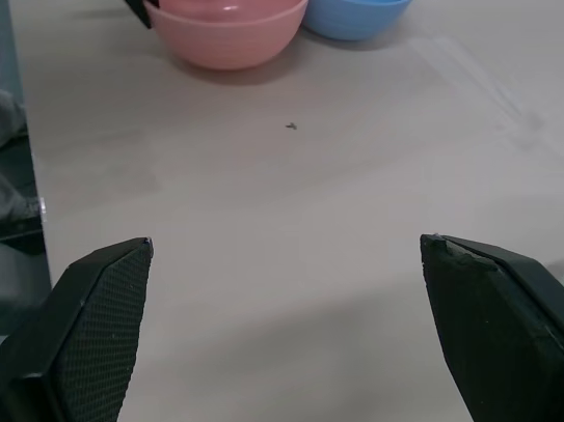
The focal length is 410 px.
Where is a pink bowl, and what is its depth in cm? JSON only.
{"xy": [231, 8], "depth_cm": 37.6}
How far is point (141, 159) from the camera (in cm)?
27.8
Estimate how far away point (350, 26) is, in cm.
36.2
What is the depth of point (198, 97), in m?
0.32
